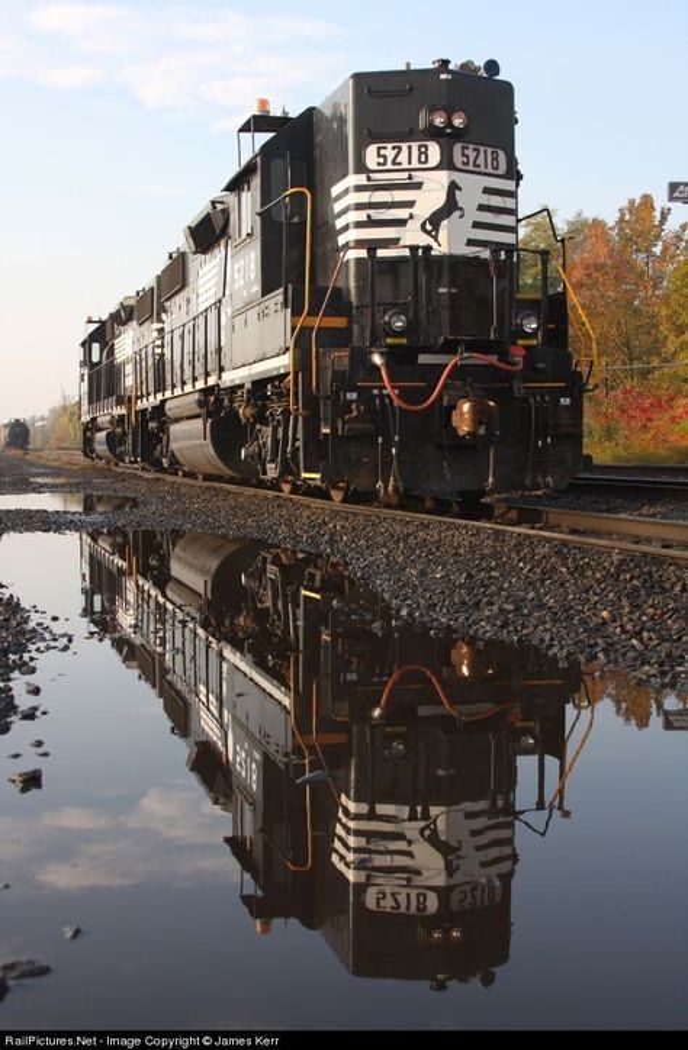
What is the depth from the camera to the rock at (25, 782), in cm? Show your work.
Opposite edges: (8, 781), (42, 772)
Physical span across the line of sight ~ 11.3 cm
Span in the image = sqrt((42 - 8)**2 + (781 - 772)**2) = 35 px
Focal length ~ 1070 px
Depth = focal length * physical span / span in the image = 1070 * 11.3 / 35 = 345.5 cm
